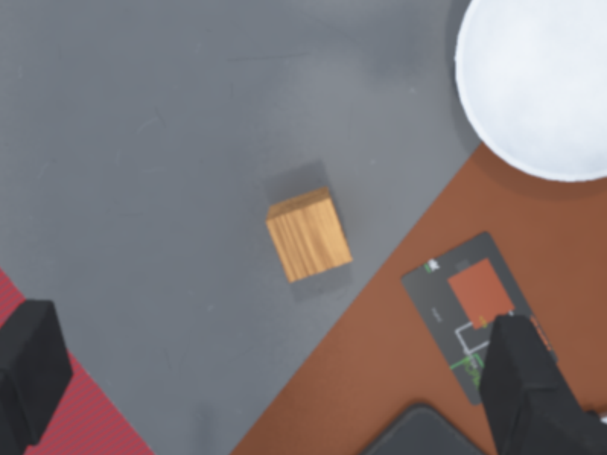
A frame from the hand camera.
Prompt: how far is the bowl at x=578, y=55 in front of gripper along the direction its pointing
(1) 174 millimetres
(2) 110 millimetres
Response: 1

Prompt: How much do the fingers need to go left or right to get in line with the cube? Roughly is fine.
Response: right: 5 millimetres

Prompt: Is the card left or right of the robot hand?
(1) left
(2) right
Response: 2

Prompt: From the wrist camera view, how far is the surface at x=481, y=12 from the fingertips?
(1) 90 millimetres
(2) 194 millimetres
Response: 2

Prompt: Figure out whether the bowl lies left or right of the hand.
(1) right
(2) left
Response: 1

Prompt: The cube — depth?
(1) 250 millimetres
(2) 525 millimetres
(3) 119 millimetres
(4) 57 millimetres
Response: 1

Prompt: In image terms, is the surface at x=75, y=288 left of the end effector?
(1) Yes
(2) No
Response: 1

